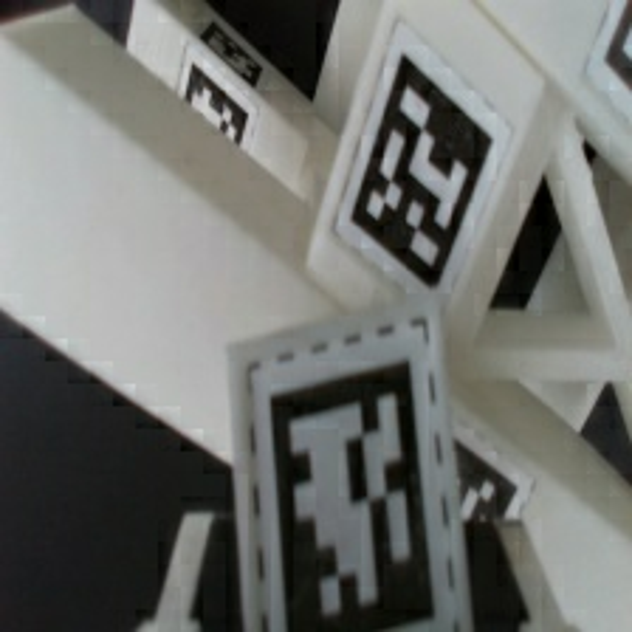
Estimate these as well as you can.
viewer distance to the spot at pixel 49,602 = 0.235 m
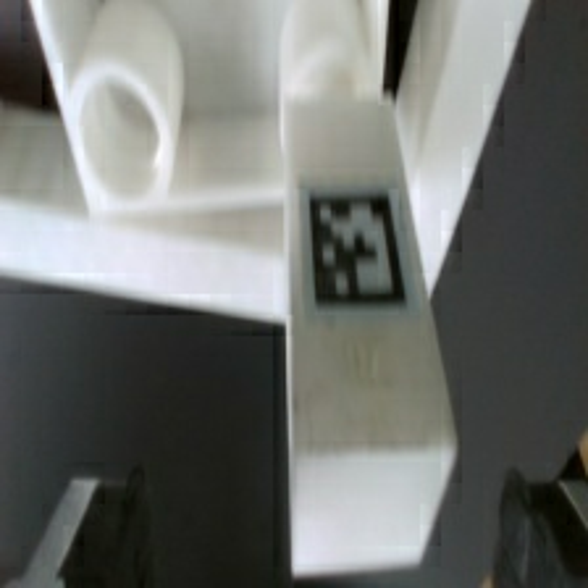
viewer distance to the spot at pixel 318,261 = 0.097 m
